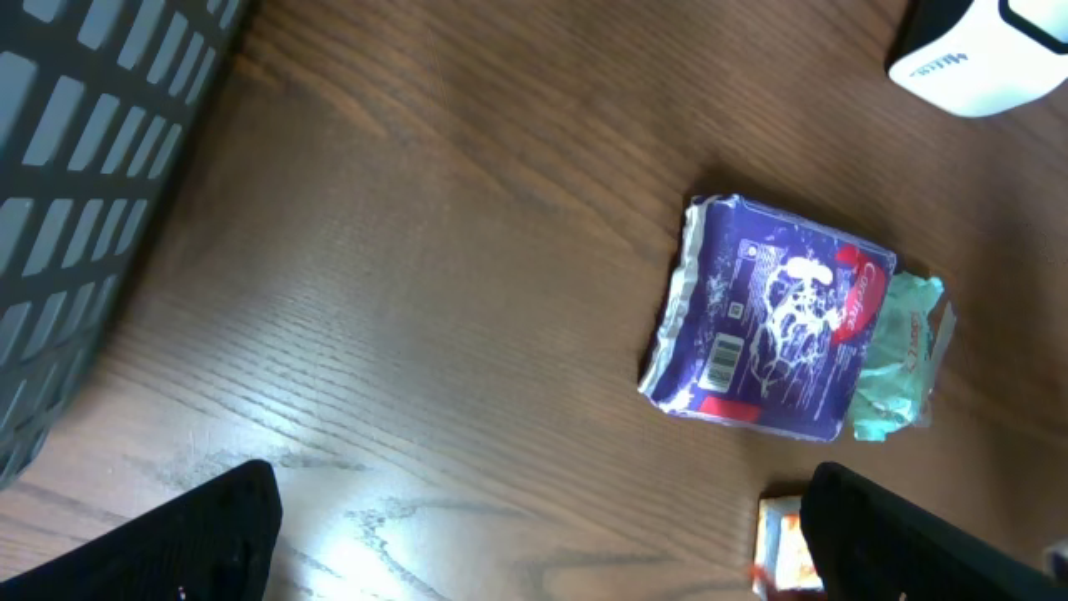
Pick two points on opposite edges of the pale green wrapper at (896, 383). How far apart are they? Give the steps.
Actual span ≈ 11.6 cm
Endpoints: (880, 441), (927, 277)
Apparent span = √((927 - 880)² + (441 - 277)²) = 171 px
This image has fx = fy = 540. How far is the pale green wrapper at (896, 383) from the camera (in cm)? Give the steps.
Distance = focal length · actual span / apparent span = 540 · 11.6 / 171 = 36.6 cm
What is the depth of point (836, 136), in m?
0.365
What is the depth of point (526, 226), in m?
0.326
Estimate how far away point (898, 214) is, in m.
0.385
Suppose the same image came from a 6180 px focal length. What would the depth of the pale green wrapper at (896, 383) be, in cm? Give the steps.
Distance = focal length · actual span / apparent span = 6180 · 11.6 / 171 = 419.2 cm
